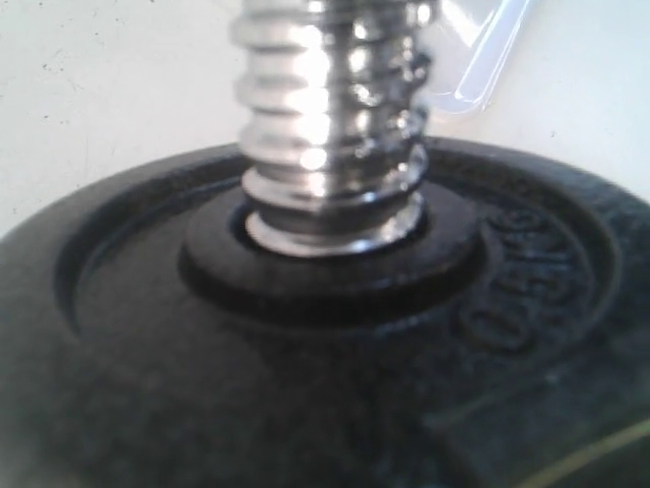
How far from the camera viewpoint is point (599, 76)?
31.5cm

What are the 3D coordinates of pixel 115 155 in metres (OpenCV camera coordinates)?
(-0.090, -0.029, 0.217)

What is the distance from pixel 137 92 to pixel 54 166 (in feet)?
0.16

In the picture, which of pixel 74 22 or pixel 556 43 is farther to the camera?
pixel 556 43

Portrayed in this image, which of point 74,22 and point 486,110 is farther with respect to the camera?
point 486,110

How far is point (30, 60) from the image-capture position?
8.49 inches

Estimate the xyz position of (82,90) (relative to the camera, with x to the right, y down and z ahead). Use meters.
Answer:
(-0.104, -0.057, 0.219)

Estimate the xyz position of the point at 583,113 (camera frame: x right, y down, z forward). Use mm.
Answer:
(157, -65, 304)

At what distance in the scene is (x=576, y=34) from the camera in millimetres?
318

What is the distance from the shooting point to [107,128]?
21.9 cm

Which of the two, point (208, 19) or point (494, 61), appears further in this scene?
point (494, 61)

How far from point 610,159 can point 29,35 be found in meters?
0.31

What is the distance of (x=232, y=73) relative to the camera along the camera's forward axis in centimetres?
24.1

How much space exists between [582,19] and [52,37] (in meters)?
0.30

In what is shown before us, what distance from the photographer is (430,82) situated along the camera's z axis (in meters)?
0.27

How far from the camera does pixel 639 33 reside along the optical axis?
336 millimetres

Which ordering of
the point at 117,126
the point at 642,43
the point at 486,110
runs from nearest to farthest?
the point at 117,126, the point at 486,110, the point at 642,43

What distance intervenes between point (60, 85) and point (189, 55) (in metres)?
0.06

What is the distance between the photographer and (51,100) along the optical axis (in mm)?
215

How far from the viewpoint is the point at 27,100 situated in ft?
0.70

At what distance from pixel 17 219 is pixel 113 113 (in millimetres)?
58

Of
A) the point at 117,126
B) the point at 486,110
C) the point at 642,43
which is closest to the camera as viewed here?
the point at 117,126

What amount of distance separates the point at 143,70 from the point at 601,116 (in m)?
0.26
